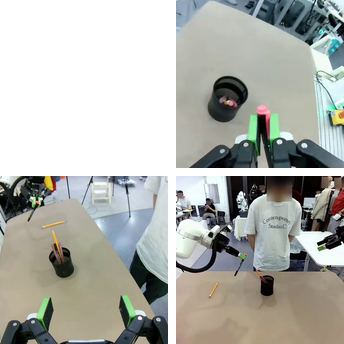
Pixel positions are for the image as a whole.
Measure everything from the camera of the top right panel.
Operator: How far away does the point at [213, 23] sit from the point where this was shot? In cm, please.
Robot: ~60.6 centimetres.
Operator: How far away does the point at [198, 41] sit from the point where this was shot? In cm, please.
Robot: ~52.0 centimetres.
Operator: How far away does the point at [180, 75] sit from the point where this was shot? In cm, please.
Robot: ~42.2 centimetres.
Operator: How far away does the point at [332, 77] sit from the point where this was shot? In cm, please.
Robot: ~101.4 centimetres.
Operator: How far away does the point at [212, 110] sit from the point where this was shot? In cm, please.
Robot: ~36.9 centimetres.
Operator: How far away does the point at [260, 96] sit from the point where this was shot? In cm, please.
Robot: ~50.1 centimetres.
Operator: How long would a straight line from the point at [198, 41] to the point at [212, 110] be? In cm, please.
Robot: ~28.6 centimetres.
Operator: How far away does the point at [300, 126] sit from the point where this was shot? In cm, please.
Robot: ~49.8 centimetres.
